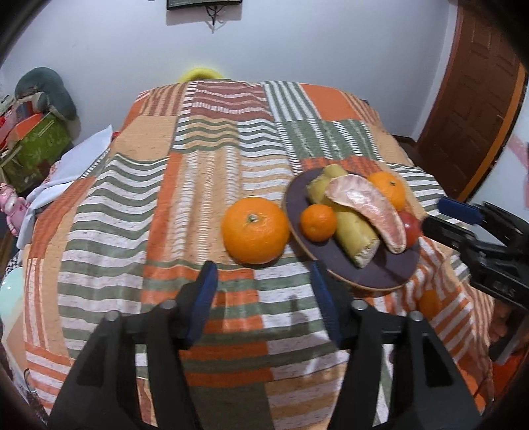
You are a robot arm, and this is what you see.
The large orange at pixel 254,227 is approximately 6 cm in width.
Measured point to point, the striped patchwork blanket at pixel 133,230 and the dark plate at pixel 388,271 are 29 cm apart.
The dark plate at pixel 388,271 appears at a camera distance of 19 cm.
